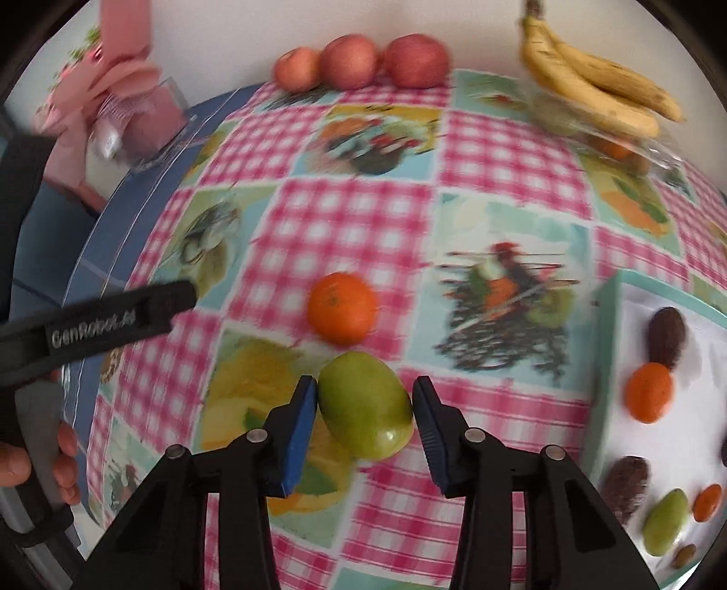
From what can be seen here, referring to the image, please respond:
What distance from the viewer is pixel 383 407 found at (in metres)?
0.10

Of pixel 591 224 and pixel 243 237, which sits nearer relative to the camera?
pixel 591 224

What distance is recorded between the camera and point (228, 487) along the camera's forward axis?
53 millimetres

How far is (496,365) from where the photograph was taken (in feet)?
0.46

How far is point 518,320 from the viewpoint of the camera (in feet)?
0.47

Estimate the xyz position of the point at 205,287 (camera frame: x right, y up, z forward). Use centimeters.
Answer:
(-12.4, 2.0, 19.5)

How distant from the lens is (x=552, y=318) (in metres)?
0.14

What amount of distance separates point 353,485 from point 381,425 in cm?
6.4

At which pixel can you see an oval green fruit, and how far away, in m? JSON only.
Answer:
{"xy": [365, 406], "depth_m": 0.098}

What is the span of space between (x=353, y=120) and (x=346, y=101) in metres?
0.05

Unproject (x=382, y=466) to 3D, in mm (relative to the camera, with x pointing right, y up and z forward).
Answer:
(11, -83, 133)

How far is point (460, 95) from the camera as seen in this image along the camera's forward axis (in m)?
0.22

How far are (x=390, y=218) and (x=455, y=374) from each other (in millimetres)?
108

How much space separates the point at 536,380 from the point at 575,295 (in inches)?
2.43

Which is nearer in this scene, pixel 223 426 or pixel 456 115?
pixel 223 426

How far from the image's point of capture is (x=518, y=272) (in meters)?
0.15

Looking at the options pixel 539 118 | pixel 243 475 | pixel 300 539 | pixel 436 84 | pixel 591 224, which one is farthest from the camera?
pixel 436 84

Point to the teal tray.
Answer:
(606, 354)

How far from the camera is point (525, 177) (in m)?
0.17

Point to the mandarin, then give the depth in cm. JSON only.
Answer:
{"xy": [341, 308], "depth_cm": 13.6}
